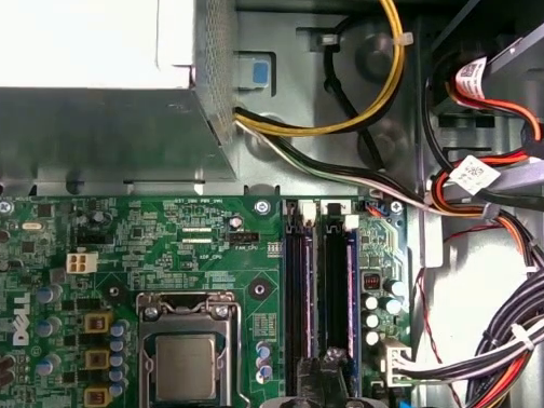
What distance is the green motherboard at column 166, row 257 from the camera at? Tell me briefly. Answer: Its depth is about 0.228 m.
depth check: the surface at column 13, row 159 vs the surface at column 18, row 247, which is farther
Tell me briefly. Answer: That's the surface at column 18, row 247.
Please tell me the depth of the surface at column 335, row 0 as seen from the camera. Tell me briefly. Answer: The camera is 0.236 m from the surface at column 335, row 0.
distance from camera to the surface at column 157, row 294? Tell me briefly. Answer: Estimated at 0.222 m.
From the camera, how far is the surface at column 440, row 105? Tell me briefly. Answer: 0.231 m or so.
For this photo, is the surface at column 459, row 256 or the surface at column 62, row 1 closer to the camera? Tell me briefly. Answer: The surface at column 62, row 1, it seems.
